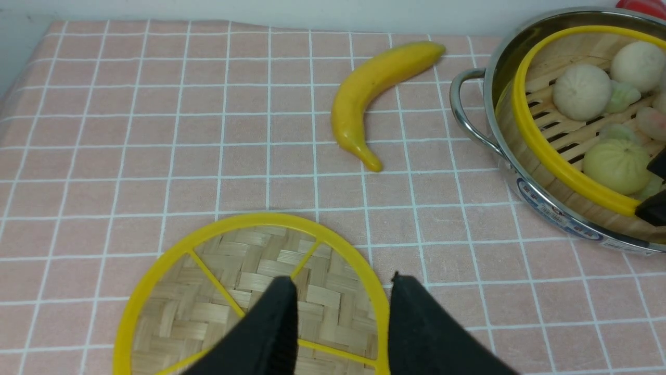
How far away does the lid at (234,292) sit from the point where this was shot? About 37.2 cm.
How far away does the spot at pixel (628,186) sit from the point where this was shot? About 39.5 cm.
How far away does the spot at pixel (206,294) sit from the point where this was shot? About 37.3 cm.
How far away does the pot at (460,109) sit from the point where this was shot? About 41.0 cm.
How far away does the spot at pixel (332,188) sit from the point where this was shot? About 45.5 cm.
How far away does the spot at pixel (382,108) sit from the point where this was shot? About 50.5 cm.
